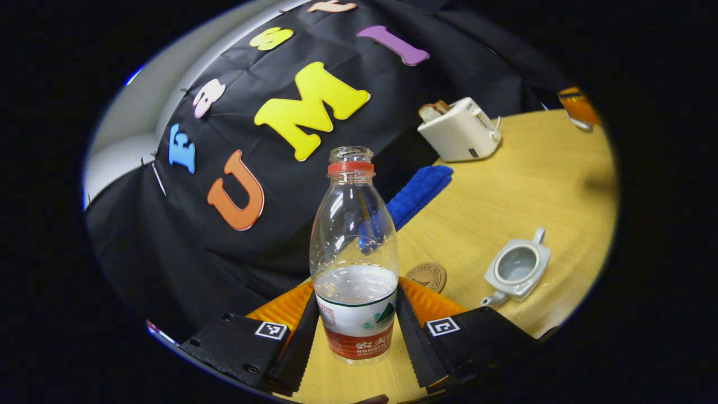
What depth does the camera see the white toaster at [460, 134] at?

Roughly 0.340 m

In this picture, how far from the camera is the round brown coaster at [427, 275]?

Roughly 0.268 m

The blue folded cloth at [418, 193] is less than 0.9 m from camera, true?

Yes

What depth does the camera see the surface at [452, 141] at?

Roughly 0.388 m

What's the camera depth reading for the surface at [296, 170]?

Roughly 0.549 m

